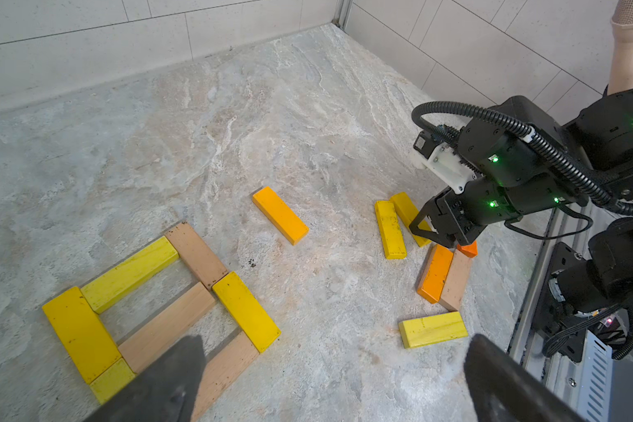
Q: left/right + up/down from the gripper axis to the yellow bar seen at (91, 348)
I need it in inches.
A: It's 9.0 inches left and 6.2 inches down in the gripper's frame.
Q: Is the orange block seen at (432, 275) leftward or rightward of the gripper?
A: Going by the photo, right.
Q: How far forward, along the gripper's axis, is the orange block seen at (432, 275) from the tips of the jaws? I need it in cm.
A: Looks like 23.9 centimeters.
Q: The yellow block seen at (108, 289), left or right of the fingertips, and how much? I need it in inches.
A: Looks like 9.4 inches left.
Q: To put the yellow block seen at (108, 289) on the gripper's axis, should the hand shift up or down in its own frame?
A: Go down.
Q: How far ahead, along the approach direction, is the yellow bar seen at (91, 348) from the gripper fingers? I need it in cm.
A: About 10.6 centimeters.
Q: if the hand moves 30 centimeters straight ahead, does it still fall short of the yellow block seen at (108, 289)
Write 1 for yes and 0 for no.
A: 0
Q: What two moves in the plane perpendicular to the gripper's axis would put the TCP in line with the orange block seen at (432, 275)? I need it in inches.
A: Move 5.6 inches right and 7.9 inches down.
